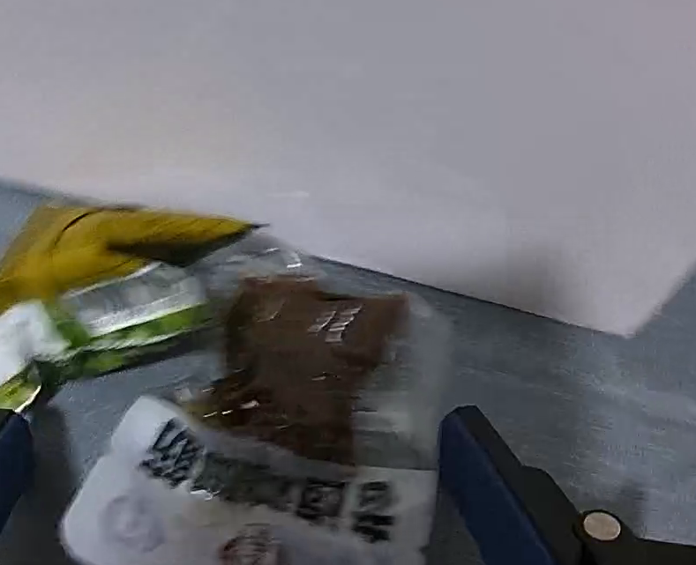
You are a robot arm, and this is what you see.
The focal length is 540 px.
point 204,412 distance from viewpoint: 11.3 centimetres.
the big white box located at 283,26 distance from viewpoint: 9.4 centimetres.
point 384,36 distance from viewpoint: 9.2 centimetres.
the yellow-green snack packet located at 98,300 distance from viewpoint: 10.8 centimetres.
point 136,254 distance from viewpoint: 11.2 centimetres.
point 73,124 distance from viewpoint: 12.4 centimetres.
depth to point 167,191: 14.0 centimetres.
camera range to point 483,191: 11.9 centimetres.
